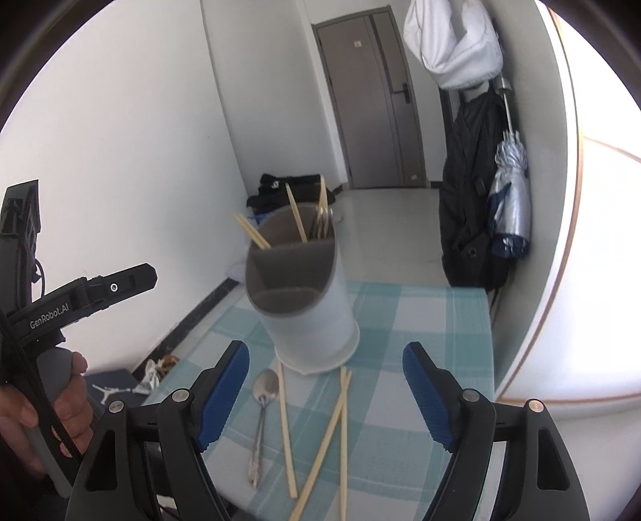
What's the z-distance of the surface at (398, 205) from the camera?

1.915 m.

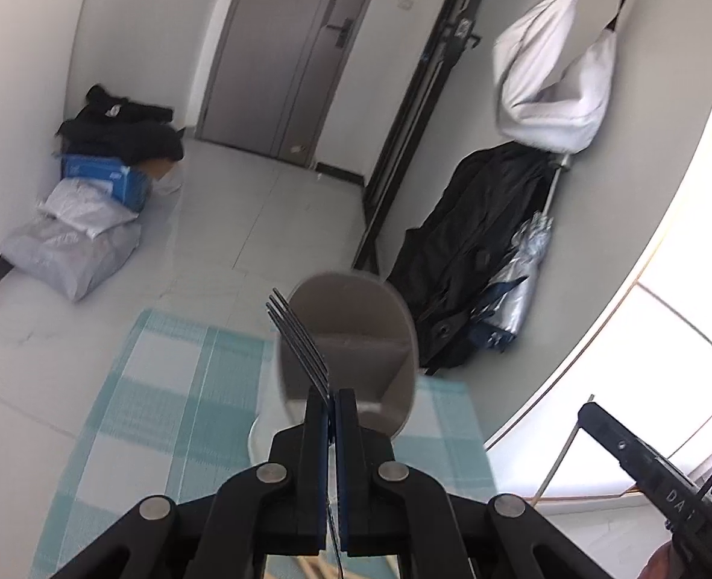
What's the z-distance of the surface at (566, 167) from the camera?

0.503 m.

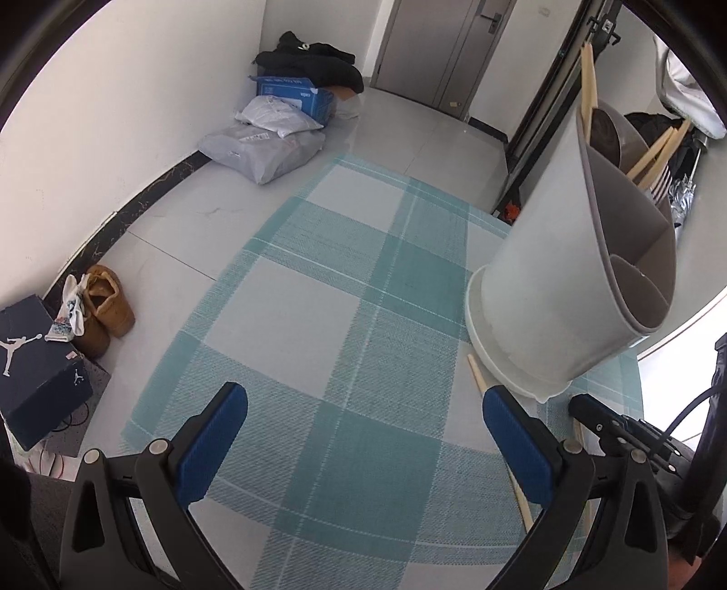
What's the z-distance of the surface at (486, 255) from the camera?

0.238 m.

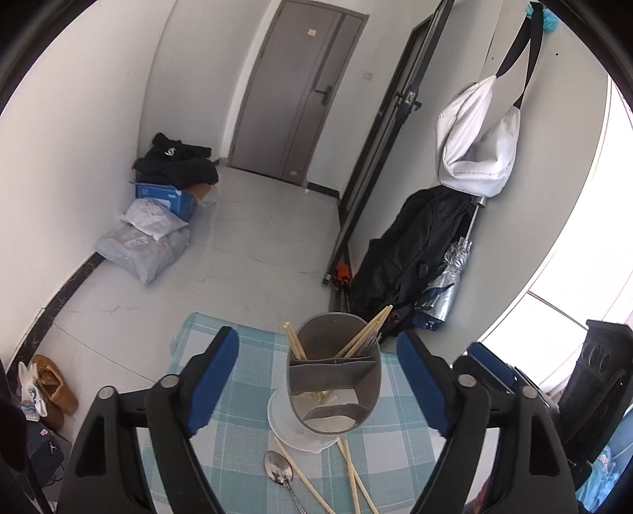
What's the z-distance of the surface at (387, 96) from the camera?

1.618 m.

